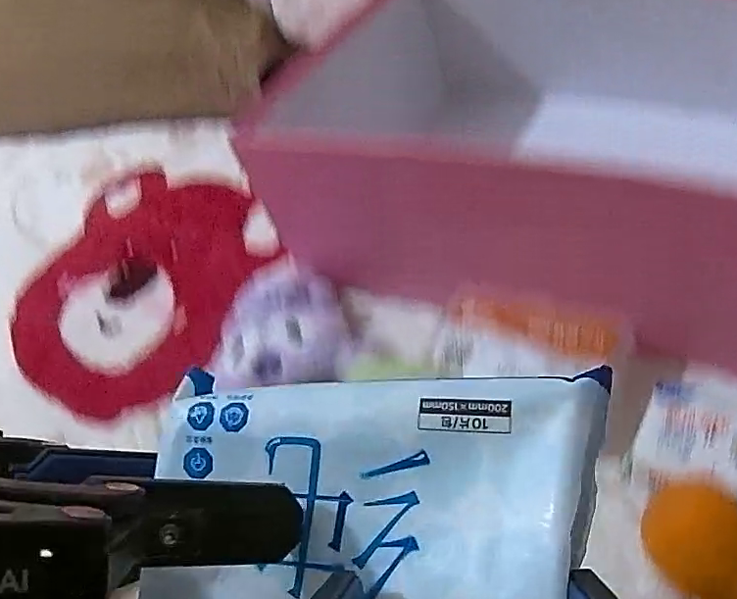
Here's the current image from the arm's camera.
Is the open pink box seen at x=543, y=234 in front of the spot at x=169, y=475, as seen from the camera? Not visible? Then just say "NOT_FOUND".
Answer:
No
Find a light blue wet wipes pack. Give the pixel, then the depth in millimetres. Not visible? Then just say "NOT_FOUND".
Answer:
x=446, y=520, 141 millimeters
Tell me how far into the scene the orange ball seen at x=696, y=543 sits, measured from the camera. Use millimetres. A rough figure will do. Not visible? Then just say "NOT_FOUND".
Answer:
225
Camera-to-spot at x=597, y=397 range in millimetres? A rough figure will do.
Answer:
144
